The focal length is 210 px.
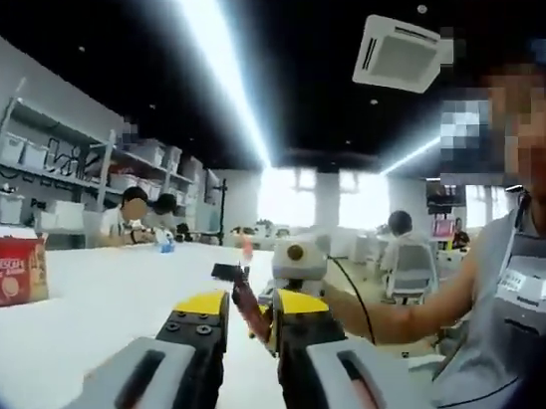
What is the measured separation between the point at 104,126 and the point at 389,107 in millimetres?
4255

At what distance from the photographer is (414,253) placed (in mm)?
1379

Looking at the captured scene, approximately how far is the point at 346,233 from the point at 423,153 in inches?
103.72

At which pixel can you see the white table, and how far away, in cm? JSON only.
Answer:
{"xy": [116, 303], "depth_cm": 42.6}

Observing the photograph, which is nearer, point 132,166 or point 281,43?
point 281,43

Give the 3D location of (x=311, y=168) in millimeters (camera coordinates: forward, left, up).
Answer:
(5056, -944, 871)

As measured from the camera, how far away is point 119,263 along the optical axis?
81.4cm

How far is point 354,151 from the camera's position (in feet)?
13.748

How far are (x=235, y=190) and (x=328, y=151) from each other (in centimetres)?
240.5

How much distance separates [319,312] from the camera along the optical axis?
0.084 meters

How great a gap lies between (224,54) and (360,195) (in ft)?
14.202

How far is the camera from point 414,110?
2.365 m

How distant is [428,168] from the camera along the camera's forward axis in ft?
14.577

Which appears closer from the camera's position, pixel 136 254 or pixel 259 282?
pixel 259 282

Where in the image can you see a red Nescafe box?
(7, 271)

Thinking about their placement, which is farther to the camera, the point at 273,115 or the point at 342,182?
the point at 342,182

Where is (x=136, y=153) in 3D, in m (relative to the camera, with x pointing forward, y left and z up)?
(2.984, 2.342, 0.856)

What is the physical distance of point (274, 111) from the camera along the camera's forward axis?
2935 mm

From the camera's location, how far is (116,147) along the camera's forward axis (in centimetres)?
210.4
